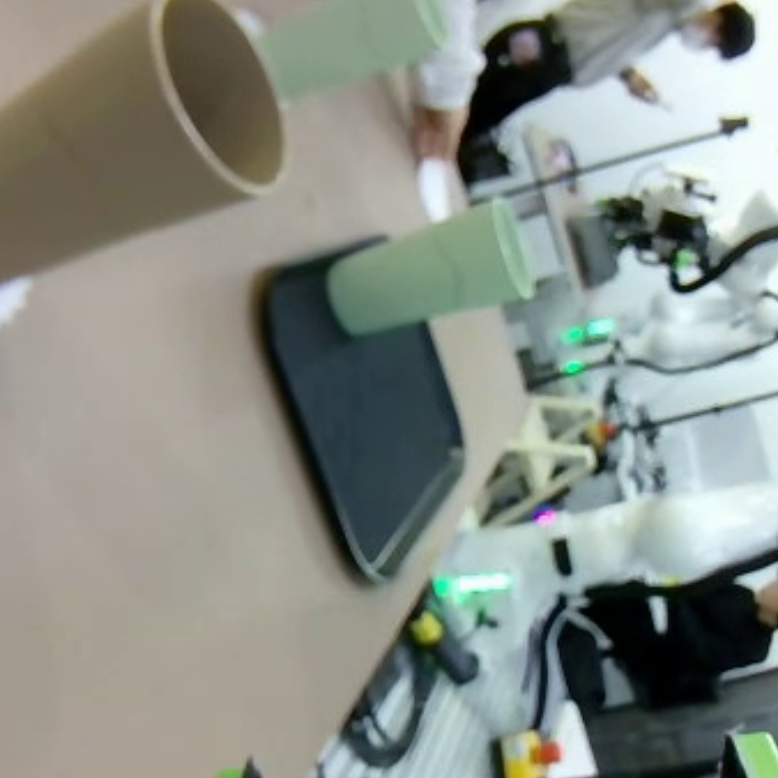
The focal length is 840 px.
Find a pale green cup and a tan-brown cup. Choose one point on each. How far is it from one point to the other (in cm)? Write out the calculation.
Pale green cup: at (461, 261), depth ≈ 64.3 cm
Tan-brown cup: at (155, 127), depth ≈ 24.6 cm
Difference in the image plane ≈ 12.7 cm
Depth difference = 64.3 - 24.6 = 39.7 cm
Distance = √(difference in the image plane² + depth difference²) = √(12.7² + 39.7²) = 41.7 cm
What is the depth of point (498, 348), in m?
1.191
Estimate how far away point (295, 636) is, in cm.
54.5
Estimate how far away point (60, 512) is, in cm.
37.3
